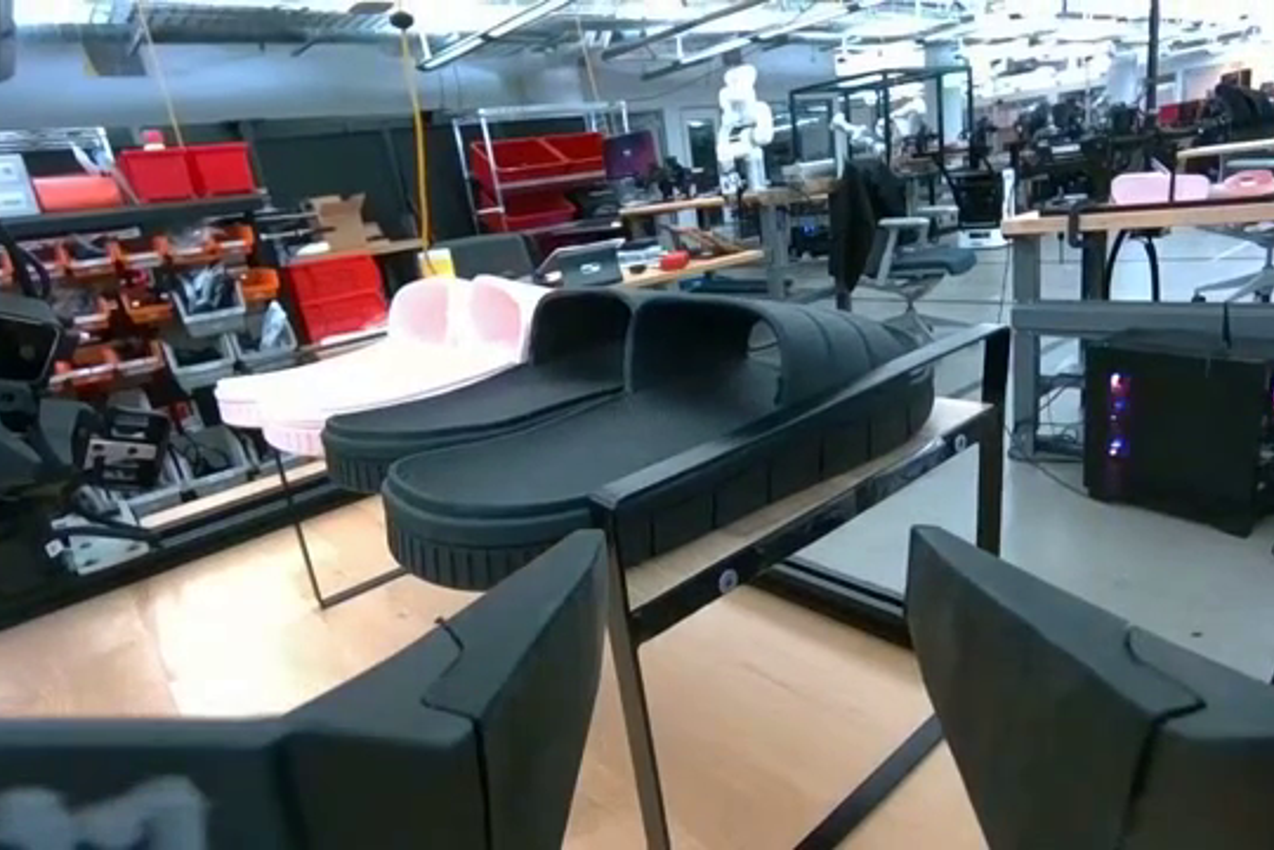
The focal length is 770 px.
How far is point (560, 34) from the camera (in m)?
4.268
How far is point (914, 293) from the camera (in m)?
4.189
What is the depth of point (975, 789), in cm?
8.6
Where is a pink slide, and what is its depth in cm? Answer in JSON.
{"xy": [458, 319], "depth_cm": 46.4}
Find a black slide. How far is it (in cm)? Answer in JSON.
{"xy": [822, 402], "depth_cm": 24.8}
